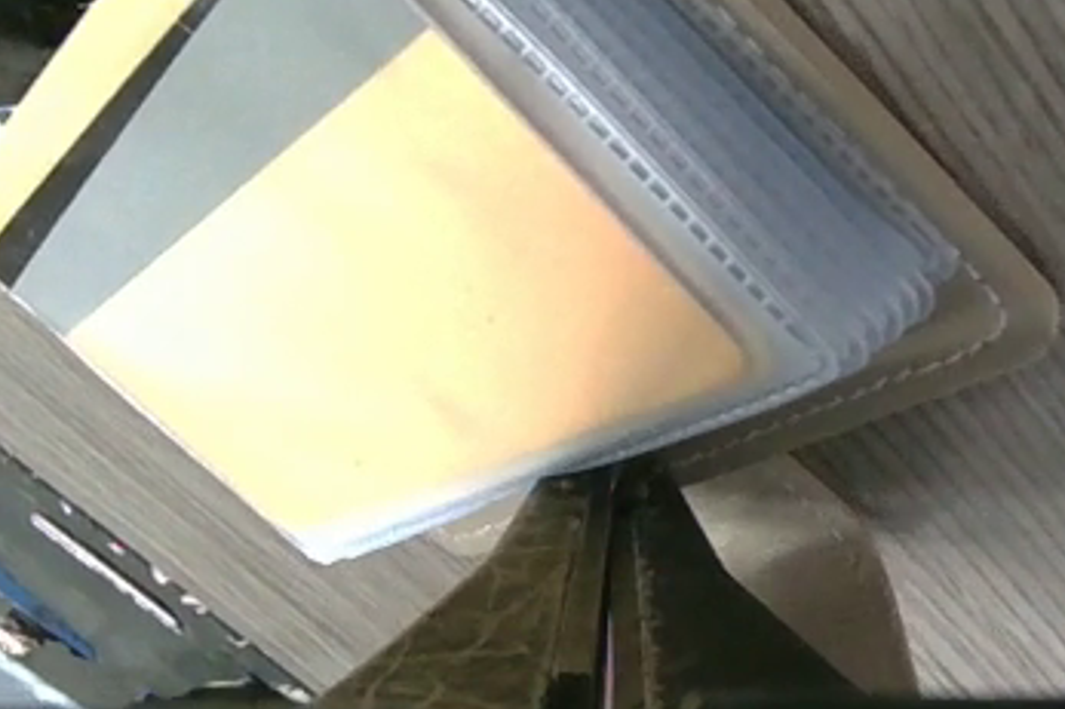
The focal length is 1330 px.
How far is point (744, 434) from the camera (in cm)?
13.6
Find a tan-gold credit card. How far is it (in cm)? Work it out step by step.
Location: (274, 210)
Edge pixels: (83, 21), (551, 455)
Size in pixels = √((551 - 83)² + (455 - 21)²) = 638 px
True size ≈ 5.7 cm
Depth = focal length × true size / size in pixels = 1330 × 5.7 / 638 = 11.9 cm
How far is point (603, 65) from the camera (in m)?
0.100
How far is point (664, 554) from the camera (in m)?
0.109
